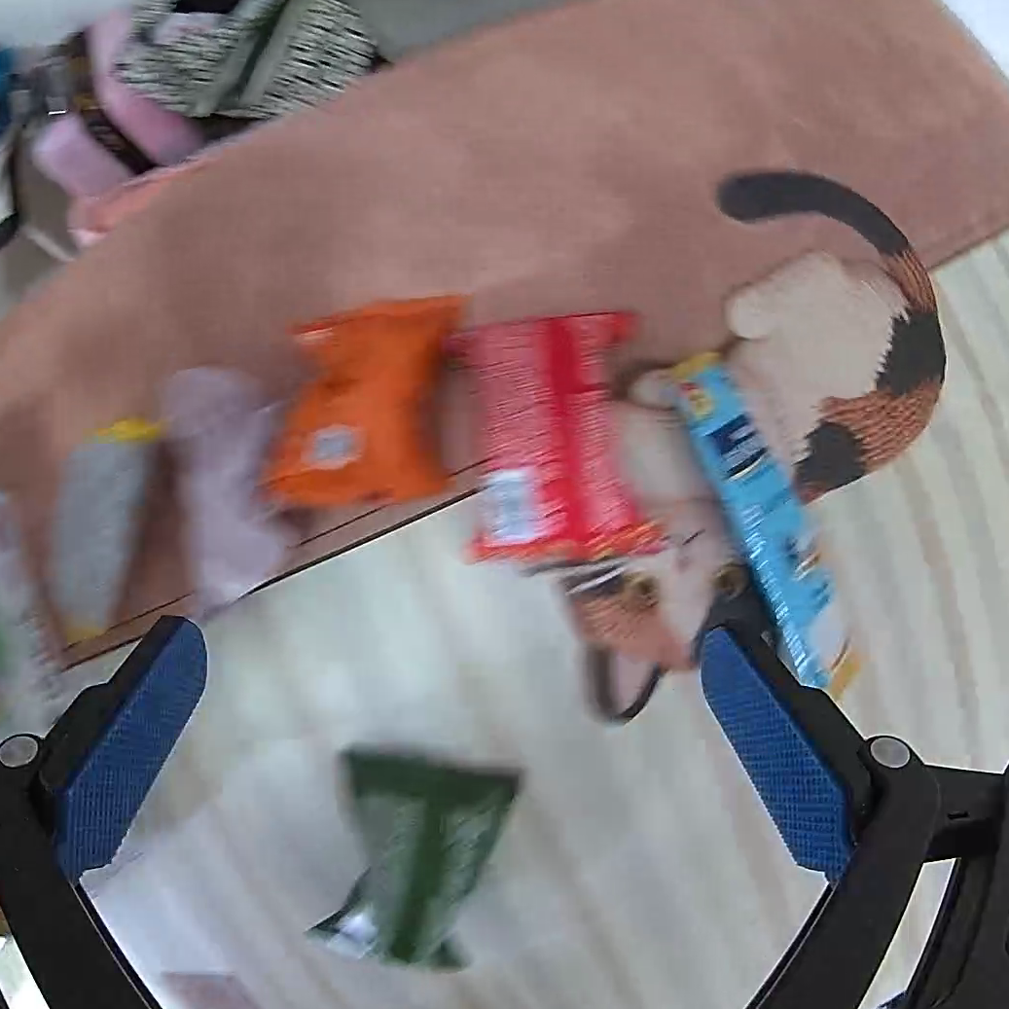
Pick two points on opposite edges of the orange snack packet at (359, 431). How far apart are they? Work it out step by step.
True size ≈ 9.2 cm
Endpoints: (352, 503), (373, 304)
Size in pixels = √((373 − 352)² + (503 − 304)²) = 200 px
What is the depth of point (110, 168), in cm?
73.7
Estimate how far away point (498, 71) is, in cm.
29.6
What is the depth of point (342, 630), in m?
0.276
